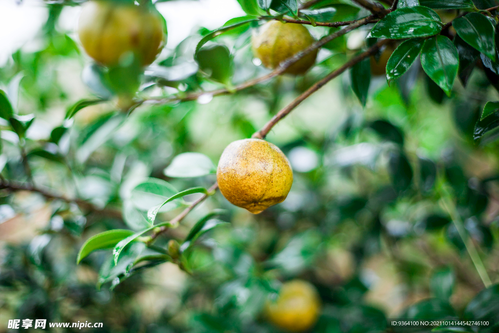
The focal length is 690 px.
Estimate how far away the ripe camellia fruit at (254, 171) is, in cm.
31.8
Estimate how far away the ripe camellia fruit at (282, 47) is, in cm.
35.8
